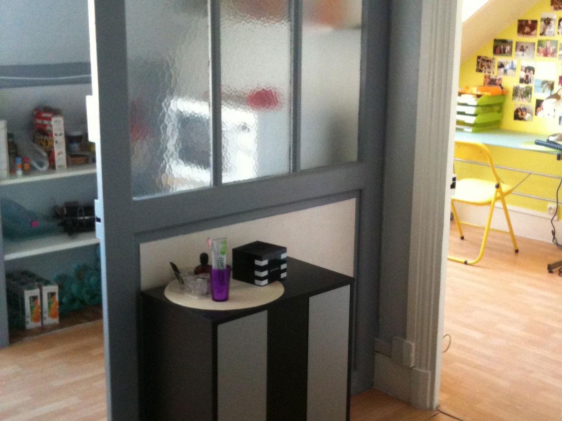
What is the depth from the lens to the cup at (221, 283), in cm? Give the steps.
Opposite edges: (226, 265), (224, 301)
Actual span across the view ≈ 10.9 cm
Span in pixels = √((226 − 224)² + (301 − 265)²) = 36 px
Focal length ≈ 870 px
Depth = focal length × actual span / span in pixels = 870 × 10.9 / 36 = 263.4 cm
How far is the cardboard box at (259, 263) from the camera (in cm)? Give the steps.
Opposite edges: (232, 262), (287, 262)
Actual span across the view ≈ 18.0 cm
Span in pixels = 287 − 232 = 55 px
Depth = focal length × actual span / span in pixels = 870 × 18.0 / 55 = 284.7 cm
